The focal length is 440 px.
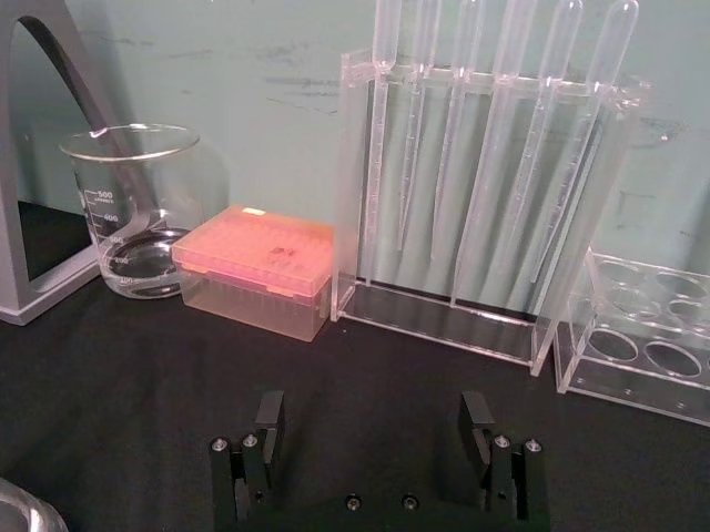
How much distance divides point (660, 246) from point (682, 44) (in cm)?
12.8

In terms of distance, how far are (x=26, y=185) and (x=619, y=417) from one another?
593 millimetres

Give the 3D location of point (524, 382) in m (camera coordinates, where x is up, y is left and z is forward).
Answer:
(-0.078, -0.115, 0.291)

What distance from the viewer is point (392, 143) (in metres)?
0.318

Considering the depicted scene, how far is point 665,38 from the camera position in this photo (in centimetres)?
24.4

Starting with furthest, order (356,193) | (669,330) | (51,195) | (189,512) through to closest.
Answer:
(51,195) > (356,193) > (669,330) > (189,512)

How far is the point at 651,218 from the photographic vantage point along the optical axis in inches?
11.55

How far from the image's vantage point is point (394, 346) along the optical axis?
1.039ft

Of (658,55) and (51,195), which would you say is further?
(51,195)

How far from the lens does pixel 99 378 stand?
10.87 inches

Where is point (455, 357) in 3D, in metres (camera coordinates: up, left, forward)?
(-0.065, -0.073, 0.309)

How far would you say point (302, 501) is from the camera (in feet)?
0.710

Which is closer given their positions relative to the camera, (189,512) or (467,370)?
(189,512)

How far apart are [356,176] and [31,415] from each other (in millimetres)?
254

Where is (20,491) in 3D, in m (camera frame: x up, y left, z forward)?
(-0.103, 0.151, 0.198)

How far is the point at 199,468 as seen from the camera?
0.228 meters

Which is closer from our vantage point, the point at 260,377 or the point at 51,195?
the point at 260,377

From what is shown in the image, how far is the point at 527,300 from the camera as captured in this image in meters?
0.350

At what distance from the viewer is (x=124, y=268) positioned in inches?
13.10

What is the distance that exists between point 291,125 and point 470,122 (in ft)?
0.457

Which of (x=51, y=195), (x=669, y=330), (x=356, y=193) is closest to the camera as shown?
(x=669, y=330)

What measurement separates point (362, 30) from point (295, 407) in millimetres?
251

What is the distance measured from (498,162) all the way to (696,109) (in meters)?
0.114
